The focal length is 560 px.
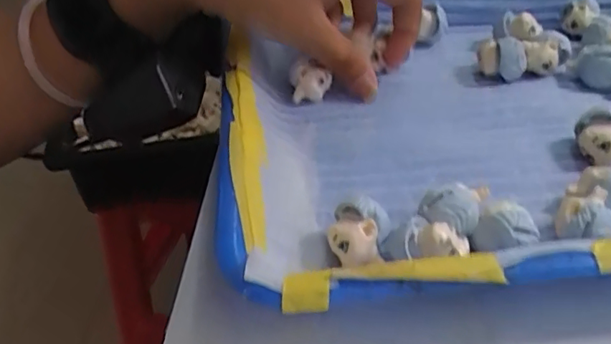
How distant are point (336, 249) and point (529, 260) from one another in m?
0.070

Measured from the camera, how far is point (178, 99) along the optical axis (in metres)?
0.282

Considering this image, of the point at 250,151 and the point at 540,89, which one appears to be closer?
the point at 250,151

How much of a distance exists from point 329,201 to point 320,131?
56 millimetres

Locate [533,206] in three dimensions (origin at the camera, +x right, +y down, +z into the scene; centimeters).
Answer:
(10.2, 1.6, 25.1)

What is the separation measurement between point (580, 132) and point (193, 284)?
0.192 meters

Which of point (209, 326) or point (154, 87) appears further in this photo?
point (154, 87)

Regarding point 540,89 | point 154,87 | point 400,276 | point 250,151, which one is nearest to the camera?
point 400,276

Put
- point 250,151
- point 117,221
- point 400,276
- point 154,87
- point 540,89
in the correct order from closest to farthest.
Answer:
point 400,276 < point 250,151 < point 154,87 < point 540,89 < point 117,221

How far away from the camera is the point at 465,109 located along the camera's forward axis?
0.301 metres

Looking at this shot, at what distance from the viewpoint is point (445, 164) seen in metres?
0.266

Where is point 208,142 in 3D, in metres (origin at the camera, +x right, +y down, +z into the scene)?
(-0.096, -0.029, 0.552)

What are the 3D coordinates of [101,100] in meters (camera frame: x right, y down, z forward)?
(-0.114, -0.040, 0.313)

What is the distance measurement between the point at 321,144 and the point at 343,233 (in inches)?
3.14

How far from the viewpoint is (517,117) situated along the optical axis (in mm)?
290

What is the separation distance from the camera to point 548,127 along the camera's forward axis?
0.287 m

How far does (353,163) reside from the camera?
0.881 feet

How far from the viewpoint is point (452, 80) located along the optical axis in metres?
0.337

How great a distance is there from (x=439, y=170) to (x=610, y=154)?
7.8 centimetres

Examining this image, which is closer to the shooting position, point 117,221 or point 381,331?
point 381,331

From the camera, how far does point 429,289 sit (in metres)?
0.186

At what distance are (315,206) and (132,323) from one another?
700mm

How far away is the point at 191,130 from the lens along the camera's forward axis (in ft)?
1.918
